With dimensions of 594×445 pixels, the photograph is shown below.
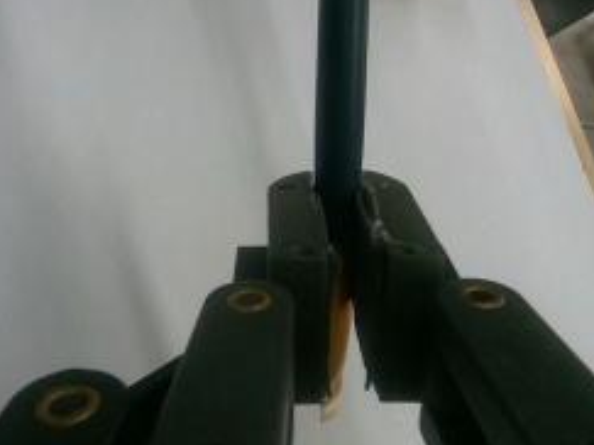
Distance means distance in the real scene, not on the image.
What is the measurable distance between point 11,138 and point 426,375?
0.363 feet

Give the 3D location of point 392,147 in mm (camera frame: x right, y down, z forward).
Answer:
(41, -32, 232)

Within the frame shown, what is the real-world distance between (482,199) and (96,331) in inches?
8.01

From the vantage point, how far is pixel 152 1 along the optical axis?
171 mm

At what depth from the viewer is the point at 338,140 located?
96 millimetres

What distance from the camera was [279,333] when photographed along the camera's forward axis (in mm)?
67

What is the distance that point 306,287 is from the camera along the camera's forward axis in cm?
8.0

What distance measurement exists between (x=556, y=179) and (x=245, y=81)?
235 millimetres

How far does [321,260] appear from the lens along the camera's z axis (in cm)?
8.0

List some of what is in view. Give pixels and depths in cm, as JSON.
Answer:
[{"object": "dark pen", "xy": [341, 89], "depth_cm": 9.5}]

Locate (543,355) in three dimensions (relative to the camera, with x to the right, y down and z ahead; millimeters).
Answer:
(28, 15, 61)

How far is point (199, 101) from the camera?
0.170 metres

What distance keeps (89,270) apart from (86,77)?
2.16 inches

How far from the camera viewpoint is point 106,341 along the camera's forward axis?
0.420 feet

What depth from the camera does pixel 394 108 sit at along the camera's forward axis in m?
0.243

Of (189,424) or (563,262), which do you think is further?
(563,262)

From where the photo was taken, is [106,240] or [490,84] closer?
[106,240]

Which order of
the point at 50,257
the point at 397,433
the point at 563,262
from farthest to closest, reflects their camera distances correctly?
the point at 563,262
the point at 397,433
the point at 50,257
